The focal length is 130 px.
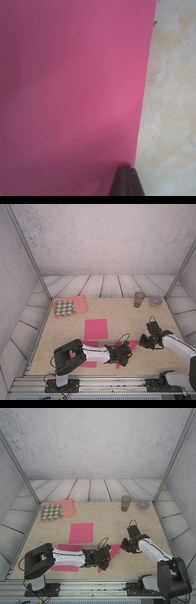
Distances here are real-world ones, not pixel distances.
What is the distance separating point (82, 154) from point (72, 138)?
0.039 ft

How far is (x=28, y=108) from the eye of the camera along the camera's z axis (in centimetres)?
8.5

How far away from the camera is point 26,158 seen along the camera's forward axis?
0.084m

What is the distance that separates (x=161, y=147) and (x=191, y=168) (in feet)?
0.128

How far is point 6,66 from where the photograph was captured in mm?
84

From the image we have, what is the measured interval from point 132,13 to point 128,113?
6.9cm

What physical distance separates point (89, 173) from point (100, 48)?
0.259 feet

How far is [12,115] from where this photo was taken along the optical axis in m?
0.085

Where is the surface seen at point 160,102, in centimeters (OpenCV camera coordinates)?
(5.2, 0.4, 9.7)

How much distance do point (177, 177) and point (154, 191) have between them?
2.4 cm

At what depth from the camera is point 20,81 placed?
8.5 centimetres

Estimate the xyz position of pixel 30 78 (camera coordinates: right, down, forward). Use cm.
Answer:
(-3.9, -1.1, 8.5)

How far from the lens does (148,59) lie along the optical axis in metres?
0.095

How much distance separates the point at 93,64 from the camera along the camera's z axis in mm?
87

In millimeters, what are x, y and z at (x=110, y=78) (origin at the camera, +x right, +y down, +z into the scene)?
(10, -12, 88)

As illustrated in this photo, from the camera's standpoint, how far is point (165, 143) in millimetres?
98

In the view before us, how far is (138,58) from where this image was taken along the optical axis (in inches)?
3.57

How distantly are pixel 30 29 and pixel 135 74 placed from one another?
0.235 ft
